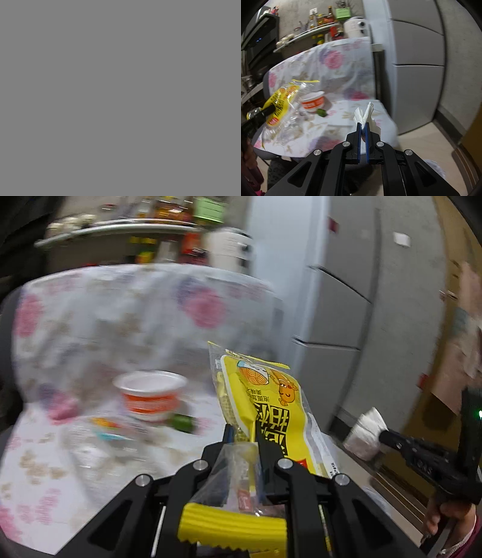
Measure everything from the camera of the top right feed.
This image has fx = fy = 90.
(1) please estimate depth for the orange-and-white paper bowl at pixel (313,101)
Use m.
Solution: Approximately 0.397 metres.
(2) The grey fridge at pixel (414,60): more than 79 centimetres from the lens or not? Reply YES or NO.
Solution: NO.
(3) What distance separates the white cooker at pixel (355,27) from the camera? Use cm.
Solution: It's about 57.0 centimetres away.
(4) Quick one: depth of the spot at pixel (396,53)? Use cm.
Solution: The depth is 42.3 centimetres.
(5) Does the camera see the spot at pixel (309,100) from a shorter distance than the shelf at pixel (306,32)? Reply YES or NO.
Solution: YES.
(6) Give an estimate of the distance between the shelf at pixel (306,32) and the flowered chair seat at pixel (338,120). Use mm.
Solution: Roughly 916 millimetres.
